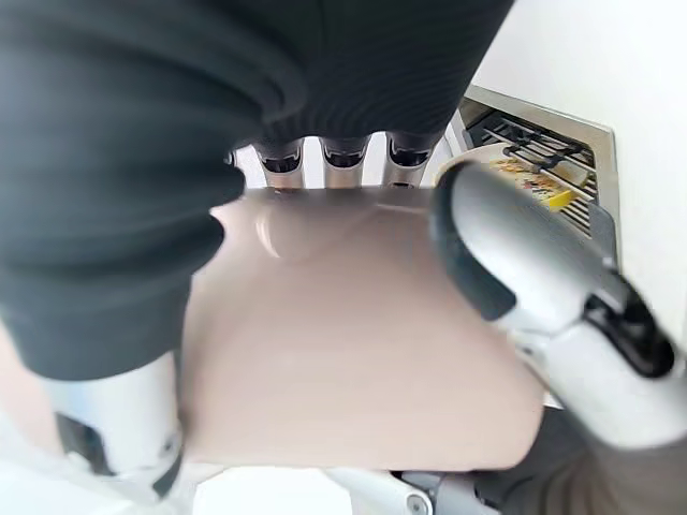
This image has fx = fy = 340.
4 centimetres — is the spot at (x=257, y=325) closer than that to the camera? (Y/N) N
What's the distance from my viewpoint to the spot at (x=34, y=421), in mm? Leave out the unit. 84
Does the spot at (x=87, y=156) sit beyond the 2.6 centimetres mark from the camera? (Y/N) Y
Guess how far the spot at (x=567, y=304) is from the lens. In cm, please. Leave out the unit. 6.6
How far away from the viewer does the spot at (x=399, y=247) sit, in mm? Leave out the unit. 92
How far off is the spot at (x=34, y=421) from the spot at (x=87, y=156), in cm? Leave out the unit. 8.0
